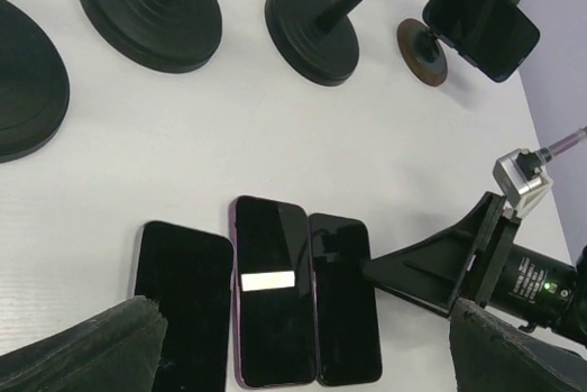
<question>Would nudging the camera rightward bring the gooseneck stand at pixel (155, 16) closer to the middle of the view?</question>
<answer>no</answer>
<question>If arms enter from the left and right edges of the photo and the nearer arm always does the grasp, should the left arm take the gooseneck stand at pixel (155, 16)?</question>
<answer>yes</answer>
